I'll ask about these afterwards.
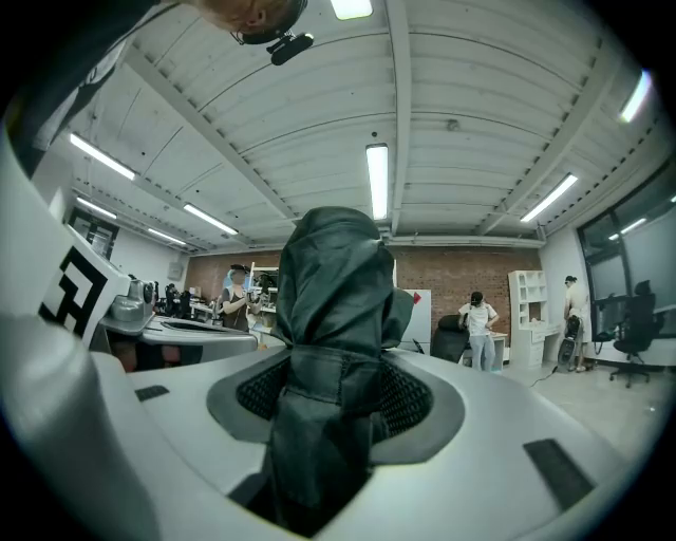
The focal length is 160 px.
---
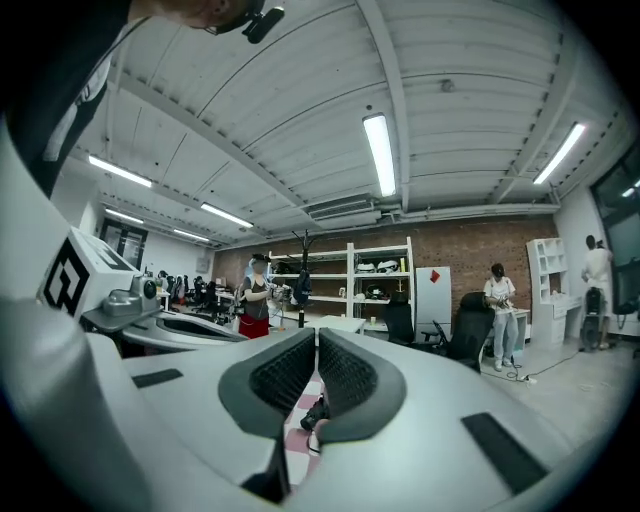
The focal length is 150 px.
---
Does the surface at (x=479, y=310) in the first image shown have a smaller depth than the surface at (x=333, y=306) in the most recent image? yes
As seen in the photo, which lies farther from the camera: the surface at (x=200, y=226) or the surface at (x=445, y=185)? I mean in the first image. surface at (x=200, y=226)
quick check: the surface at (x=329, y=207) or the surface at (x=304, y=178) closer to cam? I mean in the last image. surface at (x=304, y=178)
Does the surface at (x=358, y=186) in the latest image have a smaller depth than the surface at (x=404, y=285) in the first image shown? yes
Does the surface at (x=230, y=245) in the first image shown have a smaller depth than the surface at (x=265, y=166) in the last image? no
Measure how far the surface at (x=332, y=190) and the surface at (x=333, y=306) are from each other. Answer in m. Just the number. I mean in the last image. 2.38
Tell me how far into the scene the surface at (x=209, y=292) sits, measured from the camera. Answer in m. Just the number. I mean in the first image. 4.41
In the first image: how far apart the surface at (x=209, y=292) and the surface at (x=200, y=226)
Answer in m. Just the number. 2.17
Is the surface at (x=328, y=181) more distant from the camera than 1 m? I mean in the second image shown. yes
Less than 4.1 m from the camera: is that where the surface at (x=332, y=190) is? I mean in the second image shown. yes
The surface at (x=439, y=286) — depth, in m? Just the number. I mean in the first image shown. 2.87
